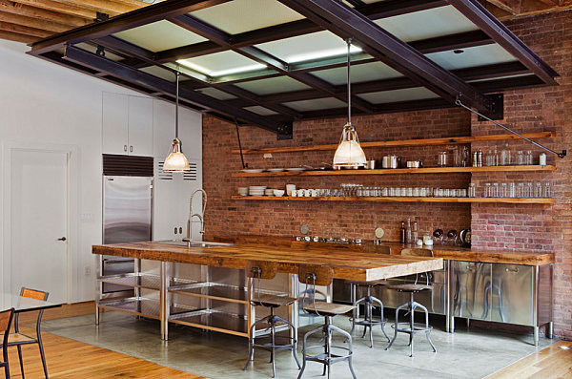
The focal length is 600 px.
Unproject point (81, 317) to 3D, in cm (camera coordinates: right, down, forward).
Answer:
(-269, 168, 789)

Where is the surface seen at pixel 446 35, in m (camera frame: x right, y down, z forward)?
(1.54, -1.47, 5.75)

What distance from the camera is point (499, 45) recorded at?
18.8 feet

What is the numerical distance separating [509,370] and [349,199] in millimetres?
3512

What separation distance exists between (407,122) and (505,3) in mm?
2230

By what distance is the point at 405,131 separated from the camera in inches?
325

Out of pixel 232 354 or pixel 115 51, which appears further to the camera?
pixel 115 51

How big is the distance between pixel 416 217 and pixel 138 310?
12.4 ft

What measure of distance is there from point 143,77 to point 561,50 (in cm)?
501

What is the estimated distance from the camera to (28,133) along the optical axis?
824cm

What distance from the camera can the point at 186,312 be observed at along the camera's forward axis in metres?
6.78

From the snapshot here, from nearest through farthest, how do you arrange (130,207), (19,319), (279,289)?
(279,289) → (19,319) → (130,207)

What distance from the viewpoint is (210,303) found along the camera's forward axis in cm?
684

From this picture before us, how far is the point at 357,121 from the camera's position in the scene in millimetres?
8773

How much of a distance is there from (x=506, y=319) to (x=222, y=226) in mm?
5303

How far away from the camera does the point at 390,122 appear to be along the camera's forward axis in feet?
27.6

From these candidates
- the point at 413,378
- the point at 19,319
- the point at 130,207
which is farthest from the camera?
the point at 130,207

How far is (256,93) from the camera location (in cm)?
851

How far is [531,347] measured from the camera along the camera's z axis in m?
6.39

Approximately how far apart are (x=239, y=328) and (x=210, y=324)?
16.1 inches

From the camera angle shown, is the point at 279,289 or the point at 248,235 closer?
the point at 279,289

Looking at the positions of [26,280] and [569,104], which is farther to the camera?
[26,280]

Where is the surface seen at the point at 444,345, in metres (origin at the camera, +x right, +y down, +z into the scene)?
(1.70, 1.66, 6.41)
